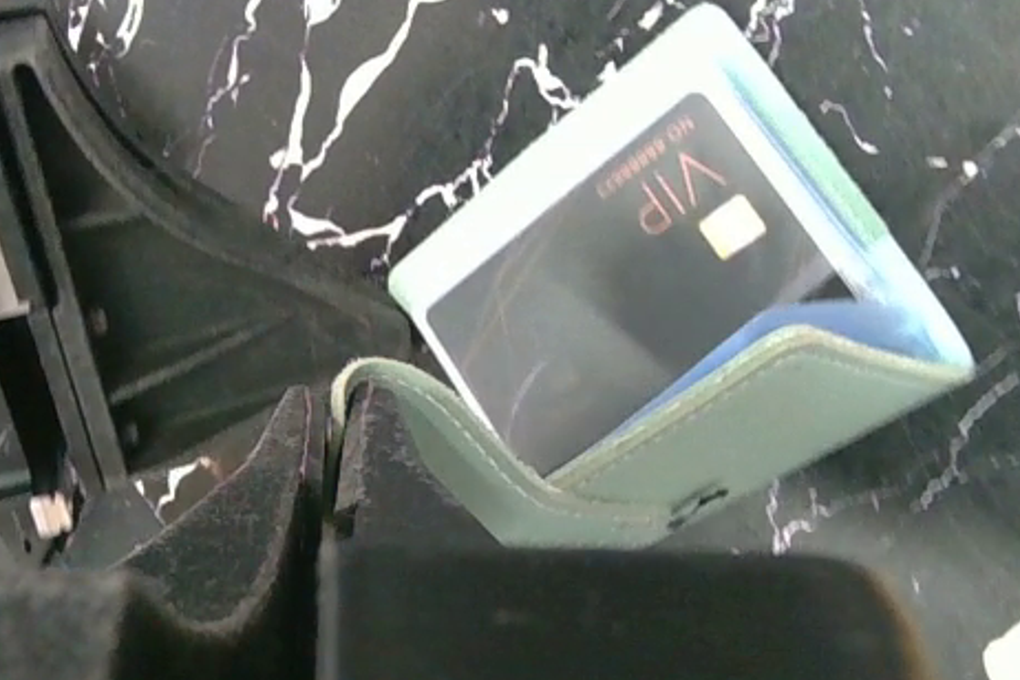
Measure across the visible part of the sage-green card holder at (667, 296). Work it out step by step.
Real size ≈ 8.6 cm
Edge pixels: (501, 173), (738, 492)
Size in pixels = sqrt((738 - 501)^2 + (492 - 173)^2) = 397 px
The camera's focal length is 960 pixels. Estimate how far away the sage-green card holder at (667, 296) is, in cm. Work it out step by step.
Distance from the camera = focal length * real size / size in pixels = 960 * 8.6 / 397 = 20.8 cm
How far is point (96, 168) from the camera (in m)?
0.181
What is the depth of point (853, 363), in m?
0.159
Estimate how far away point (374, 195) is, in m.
0.258
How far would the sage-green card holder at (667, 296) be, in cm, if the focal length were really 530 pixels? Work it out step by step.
Distance from the camera = focal length * real size / size in pixels = 530 * 8.6 / 397 = 11.5 cm
